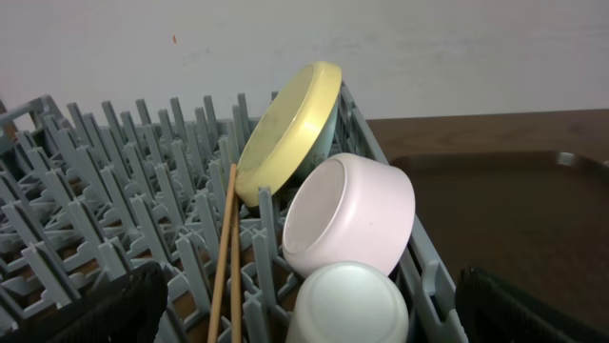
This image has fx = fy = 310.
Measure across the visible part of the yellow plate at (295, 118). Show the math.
True size ≈ 16.5 cm
Edges: (241, 199), (332, 63)
Size in pixels = √((332 − 241)² + (199 − 63)²) = 164 px
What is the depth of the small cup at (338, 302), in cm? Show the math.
True size ≈ 5.5 cm
Edges: (296, 302), (403, 302)
Size in pixels = 403 − 296 = 107 px
Depth = focal length × true size ÷ size in pixels = 310 × 5.5 ÷ 107 = 15.9 cm
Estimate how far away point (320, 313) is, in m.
0.153
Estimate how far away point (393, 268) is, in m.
0.206
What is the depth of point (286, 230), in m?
0.262
